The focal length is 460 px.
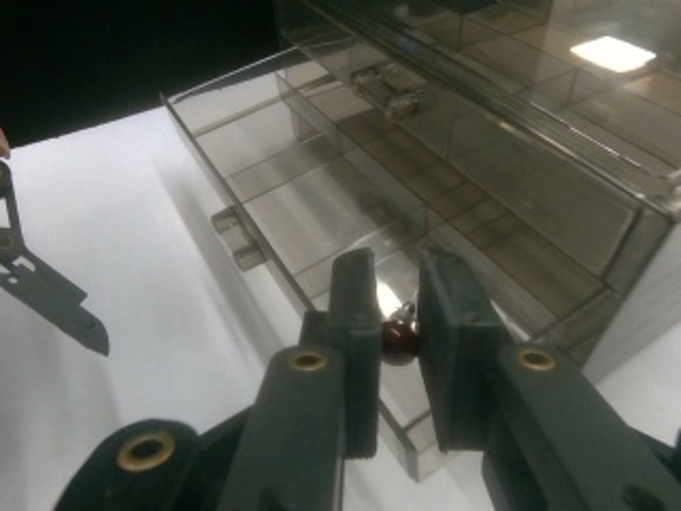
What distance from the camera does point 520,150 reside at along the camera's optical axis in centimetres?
13.9

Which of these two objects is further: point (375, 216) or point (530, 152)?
point (375, 216)

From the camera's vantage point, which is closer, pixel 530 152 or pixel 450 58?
pixel 530 152

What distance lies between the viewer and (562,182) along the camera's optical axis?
0.13 meters

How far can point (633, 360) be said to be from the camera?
193 millimetres

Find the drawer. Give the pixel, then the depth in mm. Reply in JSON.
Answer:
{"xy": [311, 203], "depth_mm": 272}

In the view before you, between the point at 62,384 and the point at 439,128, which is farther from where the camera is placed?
the point at 62,384

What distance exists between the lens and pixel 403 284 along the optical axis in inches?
8.93

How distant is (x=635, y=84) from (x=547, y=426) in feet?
0.68

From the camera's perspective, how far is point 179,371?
0.676 feet

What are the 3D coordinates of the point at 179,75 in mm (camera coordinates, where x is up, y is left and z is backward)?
(152, 135, -394)

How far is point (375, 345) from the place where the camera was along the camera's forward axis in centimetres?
7.2

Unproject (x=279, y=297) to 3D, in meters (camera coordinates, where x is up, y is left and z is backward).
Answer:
(-0.021, 0.030, -0.230)

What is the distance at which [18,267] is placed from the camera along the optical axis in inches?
5.72

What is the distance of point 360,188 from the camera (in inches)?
10.87

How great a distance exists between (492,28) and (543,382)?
0.23m

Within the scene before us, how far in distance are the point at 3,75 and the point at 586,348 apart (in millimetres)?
420

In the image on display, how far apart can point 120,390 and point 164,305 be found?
0.04 m
